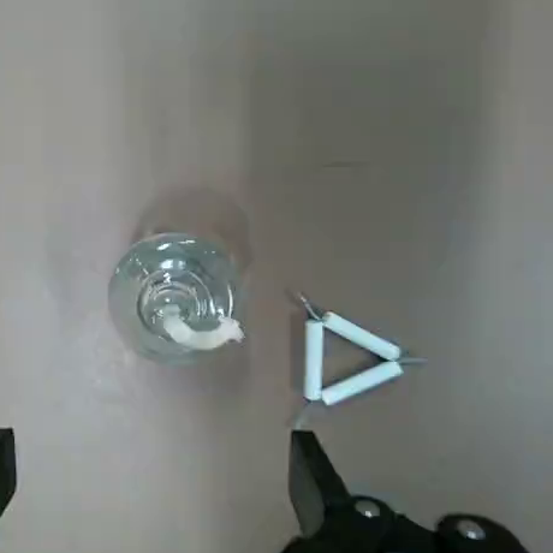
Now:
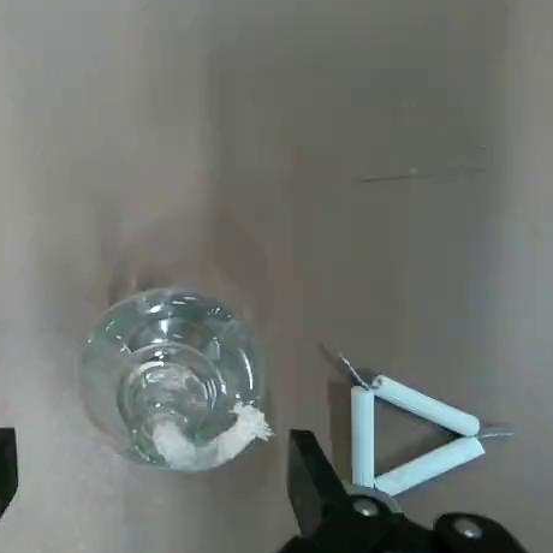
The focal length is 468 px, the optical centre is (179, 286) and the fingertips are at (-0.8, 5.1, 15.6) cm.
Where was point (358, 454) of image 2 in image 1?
[310, 371]
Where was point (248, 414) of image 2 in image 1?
[228, 322]
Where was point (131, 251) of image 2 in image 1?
[151, 210]
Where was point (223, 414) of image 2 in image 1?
[210, 321]
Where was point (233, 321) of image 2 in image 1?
[222, 260]
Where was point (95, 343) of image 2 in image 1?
[121, 273]
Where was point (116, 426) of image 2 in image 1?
[134, 329]
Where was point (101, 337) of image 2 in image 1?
[126, 269]
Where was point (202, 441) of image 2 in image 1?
[197, 330]
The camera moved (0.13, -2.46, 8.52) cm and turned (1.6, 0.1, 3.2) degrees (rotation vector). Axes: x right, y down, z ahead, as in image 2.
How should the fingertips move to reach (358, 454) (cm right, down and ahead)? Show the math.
Match in image 1: (310, 371)
Lens distortion: small
With the camera's turn undone = (310, 371) rotated by (-1.6, -0.1, -3.2) degrees = (315, 377)
Parallax in y = 377 − 454 = -77 px
Pixels from centre = 377 − 286 = 91 px
Depth = (focal length × move down − pixels from centre × move ahead) ÷ parallax = (468 × (-2.46) − 91 × 8.52) ÷ (-77) = (-1151.28 − 775.32) ÷ (-77) = -1926.6 ÷ (-77) = 25.0 cm
Right of the camera = (x − centre x) × depth ÷ focal length = (358 − 179) × 25.0 ÷ 468 = 9.6 cm
Down from the camera = (y − centre y) × depth ÷ focal length = (454 − 286) × 25.0 ÷ 468 = 9.0 cm
Offset = (right, down, depth) − fingertips = (9.6, 9.0, 25.0) − (-0.8, 5.1, 15.6) = (10.4, 3.9, 9.4) cm
Would closing now pinch that exact spot? no
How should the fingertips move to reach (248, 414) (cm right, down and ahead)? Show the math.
Match in image 1: (228, 322)
Lens distortion: small
With the camera's turn undone = (228, 322) rotated by (-1.6, -0.1, -3.2) degrees = (230, 332)
Parallax in y = 332 − 414 = -82 px
Pixels from centre = 332 − 286 = 46 px
Depth = (focal length × move down − pixels from centre × move ahead) ÷ parallax = (468 × (-2.46) − 46 × 8.52) ÷ (-82) = (-1151.28 − 391.92) ÷ (-82) = -1543.2 ÷ (-82) = 18.8 cm
Right of the camera = (x − centre x) × depth ÷ focal length = (248 − 179) × 18.8 ÷ 468 = 2.8 cm
Down from the camera = (y − centre y) × depth ÷ focal length = (414 − 286) × 18.8 ÷ 468 = 5.1 cm
Offset = (right, down, depth) − fingertips = (2.8, 5.1, 18.8) − (-0.8, 5.1, 15.6) = (3.6, 0.0, 3.2) cm
Would closing now pinch that exact spot? no
